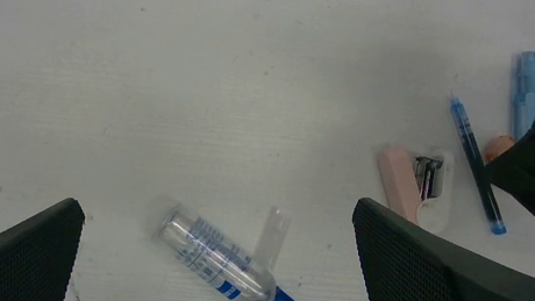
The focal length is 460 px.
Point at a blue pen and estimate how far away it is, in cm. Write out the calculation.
Position in the image: (458, 113)
Edges: (453, 95), (500, 234)
Size in the image = √((500 - 453)² + (234 - 95)²) = 147 px
True size ≈ 11.8 cm
Depth = focal length × true size / size in the image = 460 × 11.8 / 147 = 36.9 cm
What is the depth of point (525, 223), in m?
0.374
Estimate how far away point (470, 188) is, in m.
0.367
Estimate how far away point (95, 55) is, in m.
0.320
